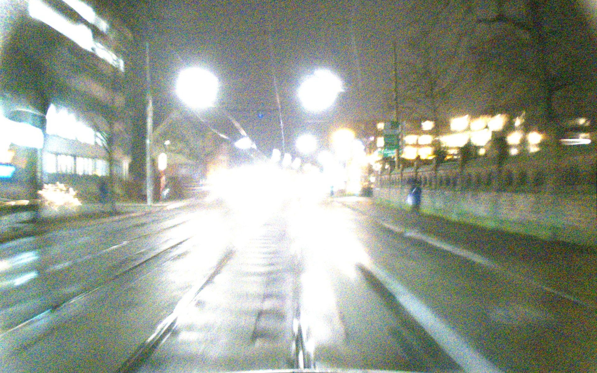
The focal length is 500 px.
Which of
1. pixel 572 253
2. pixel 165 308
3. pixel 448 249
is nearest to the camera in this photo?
pixel 165 308

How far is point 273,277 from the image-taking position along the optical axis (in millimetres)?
8374

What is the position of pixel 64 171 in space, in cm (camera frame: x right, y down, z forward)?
(-1893, -90, 3974)

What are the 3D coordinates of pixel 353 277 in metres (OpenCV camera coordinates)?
(0.86, 1.53, 8.63)

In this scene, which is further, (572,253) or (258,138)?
(258,138)

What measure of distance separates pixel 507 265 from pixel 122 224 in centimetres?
1573

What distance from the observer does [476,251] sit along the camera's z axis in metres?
11.6

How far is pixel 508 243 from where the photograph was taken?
13.1m

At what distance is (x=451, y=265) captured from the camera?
412 inches

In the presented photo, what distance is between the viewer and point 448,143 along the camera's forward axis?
101 feet

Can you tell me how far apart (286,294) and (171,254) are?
462cm

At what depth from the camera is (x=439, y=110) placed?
102 ft

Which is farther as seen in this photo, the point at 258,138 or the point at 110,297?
the point at 258,138

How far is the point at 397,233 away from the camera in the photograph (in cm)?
1829

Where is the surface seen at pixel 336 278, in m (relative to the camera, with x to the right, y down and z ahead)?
(0.57, 1.56, 8.63)

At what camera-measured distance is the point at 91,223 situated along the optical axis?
2106cm

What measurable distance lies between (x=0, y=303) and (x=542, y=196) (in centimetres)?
1250

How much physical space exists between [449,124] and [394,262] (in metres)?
22.6

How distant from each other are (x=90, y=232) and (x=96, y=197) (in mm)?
23272

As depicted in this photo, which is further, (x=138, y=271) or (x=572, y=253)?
(x=572, y=253)

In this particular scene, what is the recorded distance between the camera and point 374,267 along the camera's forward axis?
972 centimetres

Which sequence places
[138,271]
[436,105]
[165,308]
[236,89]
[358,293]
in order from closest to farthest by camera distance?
[165,308]
[358,293]
[138,271]
[436,105]
[236,89]

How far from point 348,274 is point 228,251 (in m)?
4.24
